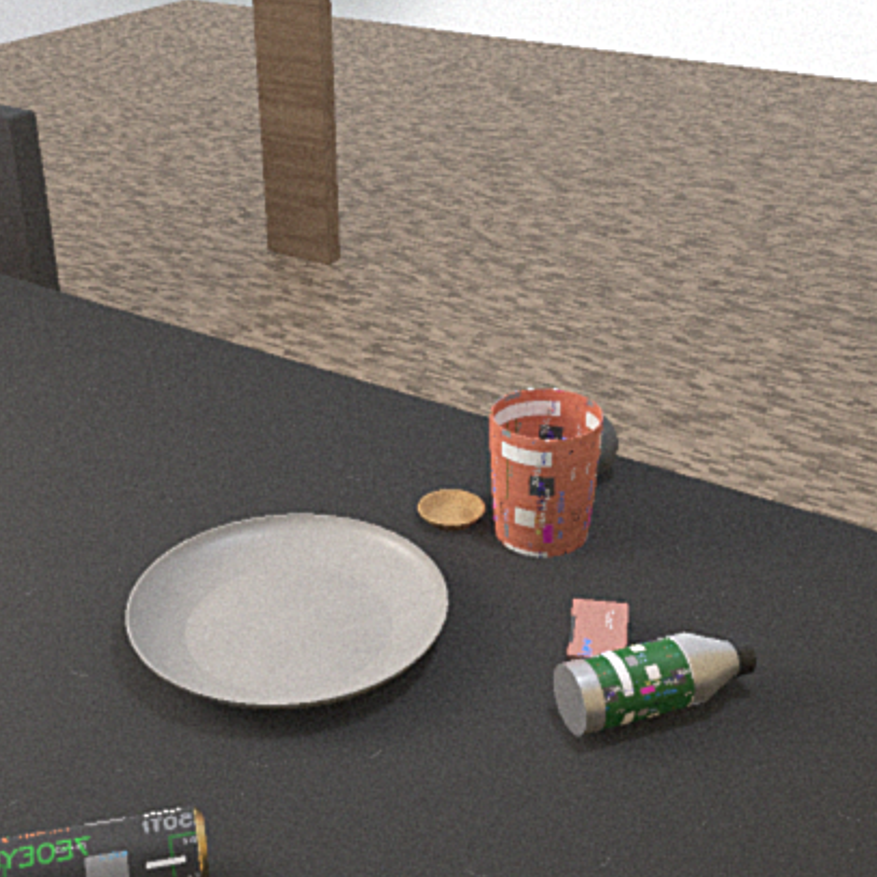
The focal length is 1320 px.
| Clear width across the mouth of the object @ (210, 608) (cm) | 25.1 |
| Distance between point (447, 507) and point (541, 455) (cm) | 15.2 |
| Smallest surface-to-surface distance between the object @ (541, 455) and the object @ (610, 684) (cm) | 17.3 |
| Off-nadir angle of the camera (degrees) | 61 |
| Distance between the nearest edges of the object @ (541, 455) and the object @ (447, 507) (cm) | 1.1 |
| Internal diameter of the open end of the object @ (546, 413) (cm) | 9.3 |
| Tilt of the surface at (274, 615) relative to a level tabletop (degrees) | 0 |
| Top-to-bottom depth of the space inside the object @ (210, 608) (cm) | 2.5 |
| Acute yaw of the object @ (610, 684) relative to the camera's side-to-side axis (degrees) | 22 |
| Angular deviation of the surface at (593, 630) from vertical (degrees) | 90 |
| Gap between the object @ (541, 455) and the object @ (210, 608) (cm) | 8.7 |
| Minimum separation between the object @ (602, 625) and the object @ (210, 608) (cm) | 9.6 |
